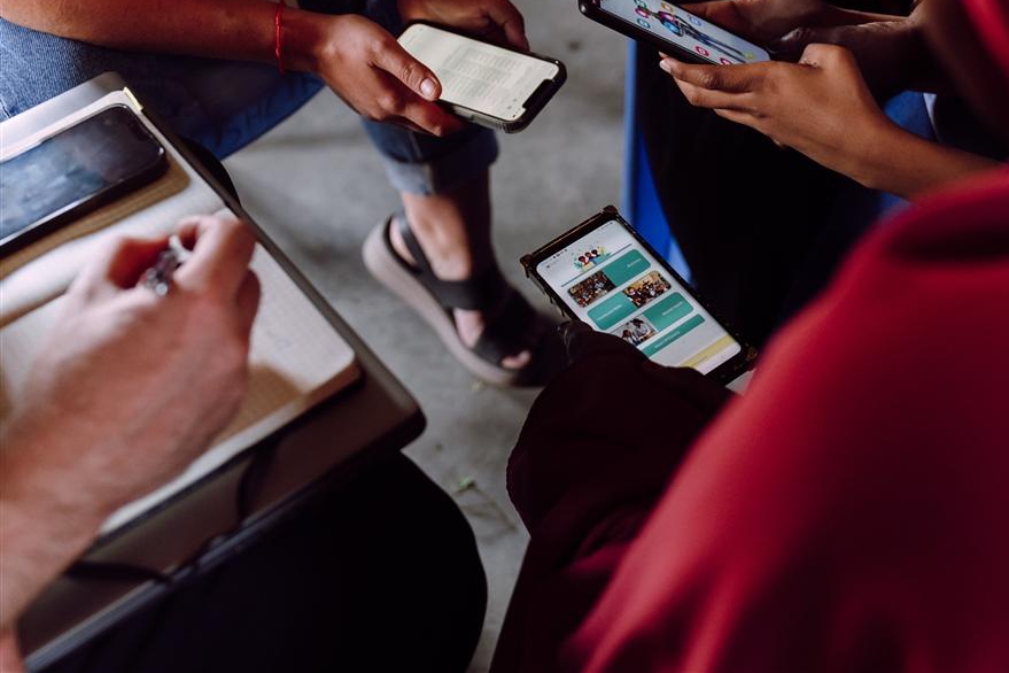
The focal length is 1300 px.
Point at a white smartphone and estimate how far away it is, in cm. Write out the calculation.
Position in the image: (484, 77)
Endpoints: (397, 38), (546, 102)
Size in the image = sqrt((546 - 397)^2 + (102 - 38)^2) = 162 px
Physical size: about 11.7 cm
Distance = focal length * physical size / size in the image = 1300 * 11.7 / 162 = 93.9 cm
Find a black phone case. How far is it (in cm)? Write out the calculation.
Position in the image: (615, 215)
Endpoints: (553, 239), (757, 358)
Size in the image = sqrt((757 - 553)^2 + (358 - 239)^2) = 236 px
Physical size: about 15.6 cm
Distance = focal length * physical size / size in the image = 1300 * 15.6 / 236 = 85.9 cm
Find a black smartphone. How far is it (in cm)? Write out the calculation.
Position in the image: (636, 296)
Endpoints: (548, 244), (745, 370)
Size in the image = sqrt((745 - 548)^2 + (370 - 244)^2) = 234 px
Physical size: about 15.3 cm
Distance = focal length * physical size / size in the image = 1300 * 15.3 / 234 = 85.0 cm
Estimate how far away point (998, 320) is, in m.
0.50
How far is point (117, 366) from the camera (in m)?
0.63
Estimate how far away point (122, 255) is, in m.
0.66
